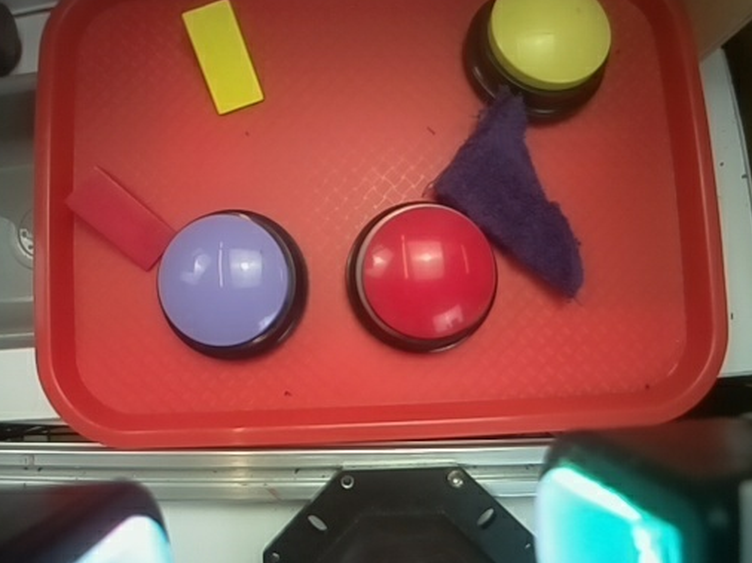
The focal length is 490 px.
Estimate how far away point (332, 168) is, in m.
0.296
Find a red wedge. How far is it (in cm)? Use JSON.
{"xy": [122, 219], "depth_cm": 28.5}
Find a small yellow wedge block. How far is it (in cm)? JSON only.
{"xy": [220, 55], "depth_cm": 29.0}
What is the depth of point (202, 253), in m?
0.261
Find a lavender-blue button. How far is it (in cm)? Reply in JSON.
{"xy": [228, 281], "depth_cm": 26.1}
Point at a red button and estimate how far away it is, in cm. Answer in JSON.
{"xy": [424, 272], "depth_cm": 26.5}
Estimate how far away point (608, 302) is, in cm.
29.6
